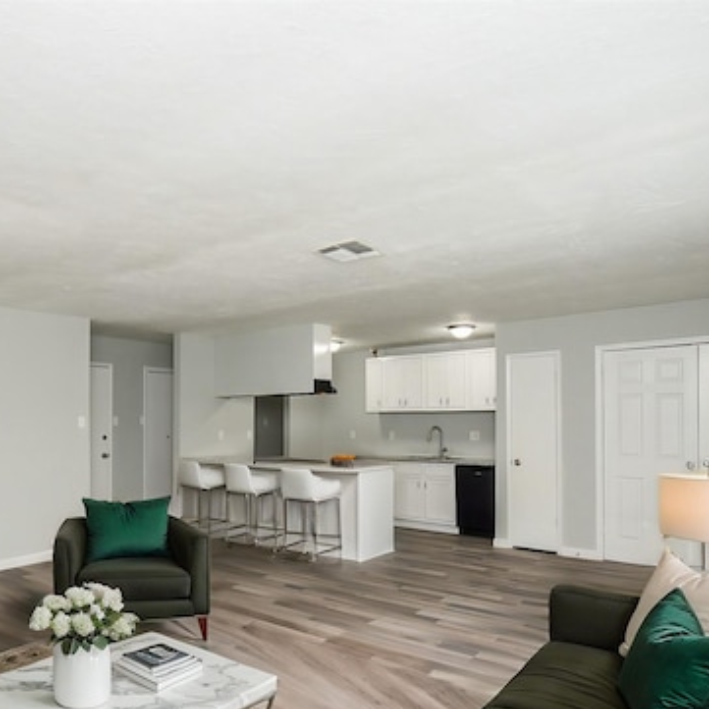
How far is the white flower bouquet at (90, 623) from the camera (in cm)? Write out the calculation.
Edges: (28, 627), (124, 604)
Physical size: about 33.9 cm
Size in the image = sqrt((124 - 28)^2 + (627 - 604)^2) = 99 px
Focal length: about 610 px
Distance = focal length * physical size / size in the image = 610 * 33.9 / 99 = 208.9 cm
